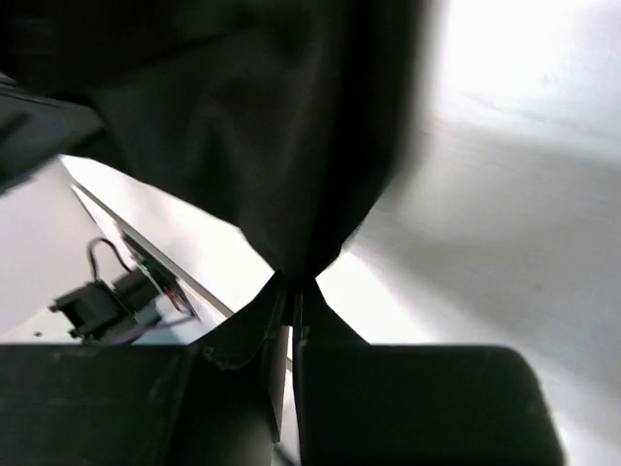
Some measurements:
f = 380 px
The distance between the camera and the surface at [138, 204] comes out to 462 mm.
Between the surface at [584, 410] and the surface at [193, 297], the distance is 487 mm.
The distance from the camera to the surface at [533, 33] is 81 mm.
